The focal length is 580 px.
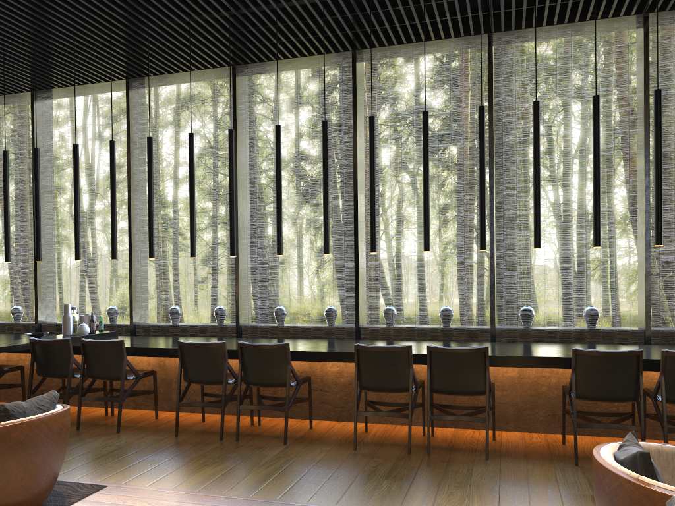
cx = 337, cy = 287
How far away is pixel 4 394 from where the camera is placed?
6.59 meters

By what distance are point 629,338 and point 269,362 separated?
3.69 meters

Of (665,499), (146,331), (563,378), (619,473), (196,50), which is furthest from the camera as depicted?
(146,331)

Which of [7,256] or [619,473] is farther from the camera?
[7,256]

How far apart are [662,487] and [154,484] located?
9.85ft

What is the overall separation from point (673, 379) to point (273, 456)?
2908 millimetres

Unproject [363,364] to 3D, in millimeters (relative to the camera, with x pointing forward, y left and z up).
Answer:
(4643, -207, -614)

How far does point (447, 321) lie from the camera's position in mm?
6496

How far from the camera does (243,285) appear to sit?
719cm

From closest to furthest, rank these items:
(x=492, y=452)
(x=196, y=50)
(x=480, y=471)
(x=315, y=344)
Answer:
(x=480, y=471)
(x=492, y=452)
(x=315, y=344)
(x=196, y=50)

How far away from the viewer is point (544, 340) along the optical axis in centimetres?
616

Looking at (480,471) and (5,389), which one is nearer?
(480,471)

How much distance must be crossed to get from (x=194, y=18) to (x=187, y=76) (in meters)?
1.49

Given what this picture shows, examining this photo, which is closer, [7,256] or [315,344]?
[315,344]

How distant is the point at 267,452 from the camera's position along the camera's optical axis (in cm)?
452

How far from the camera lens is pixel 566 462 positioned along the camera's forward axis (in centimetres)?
418

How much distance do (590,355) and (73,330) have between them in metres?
5.33

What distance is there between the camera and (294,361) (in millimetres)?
5604

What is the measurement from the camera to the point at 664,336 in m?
5.85

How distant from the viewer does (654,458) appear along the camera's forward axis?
2577mm

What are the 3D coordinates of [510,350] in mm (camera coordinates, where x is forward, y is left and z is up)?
(5059, -1500, -549)

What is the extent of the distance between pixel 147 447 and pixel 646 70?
5856mm

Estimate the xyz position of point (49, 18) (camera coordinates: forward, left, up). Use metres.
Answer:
(5.79, 2.86, 2.67)
